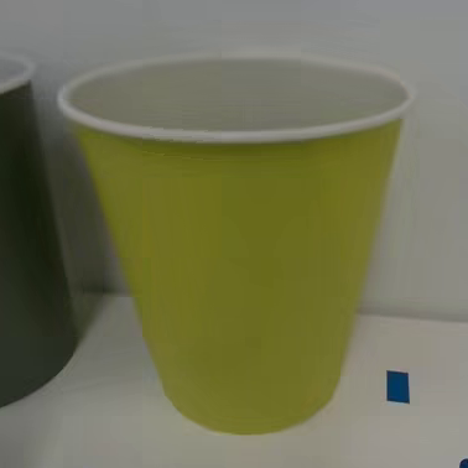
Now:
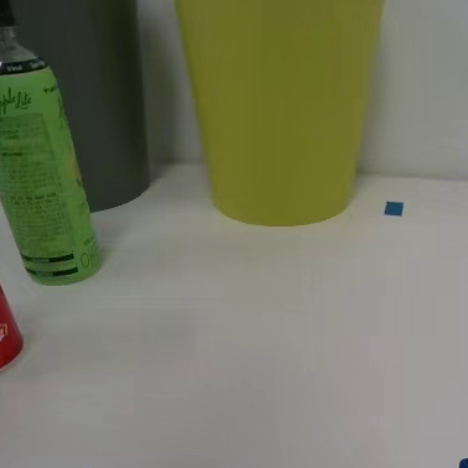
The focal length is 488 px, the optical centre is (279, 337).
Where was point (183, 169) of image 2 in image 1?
[121, 304]
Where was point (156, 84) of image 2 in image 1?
[78, 205]
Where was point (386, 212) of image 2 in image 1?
[388, 396]
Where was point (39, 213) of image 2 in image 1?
out of view
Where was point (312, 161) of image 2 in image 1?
[296, 365]
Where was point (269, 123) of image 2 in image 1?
[235, 332]
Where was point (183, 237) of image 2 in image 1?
[120, 462]
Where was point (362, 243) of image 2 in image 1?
[364, 467]
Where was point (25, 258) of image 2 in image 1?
out of view
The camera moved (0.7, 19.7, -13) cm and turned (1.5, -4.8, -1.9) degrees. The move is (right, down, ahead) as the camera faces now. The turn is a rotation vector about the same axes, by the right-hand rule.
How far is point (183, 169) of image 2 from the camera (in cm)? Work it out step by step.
Same point in image 1: (121, 304)
Lens distortion: small
With the camera's turn undone = (121, 304) rotated by (-1.5, 4.8, 1.9) degrees = (166, 313)
Shift in y = 313 - 169 = 144 px
Pixels from centre = 313 - 337 = -24 px
Depth = (focal length × move down - pixels from centre × move ahead) / shift = (488 × 19.7 - (-24) × (-13)) / 144 = (9613.6 - 312) / 144 = 9301.6 / 144 = 64.6 cm
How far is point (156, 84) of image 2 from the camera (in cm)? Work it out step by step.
Same point in image 1: (78, 205)
Lens distortion: small
With the camera's turn undone = (78, 205) rotated by (-1.5, 4.8, 1.9) degrees = (130, 217)
Shift in y = 217 - 84 = 133 px
Pixels from centre = 217 - 337 = -120 px
Depth = (focal length × move down - pixels from centre × move ahead) / shift = (488 × 19.7 - (-120) × (-13)) / 133 = (9613.6 - 1560) / 133 = 8053.6 / 133 = 60.6 cm
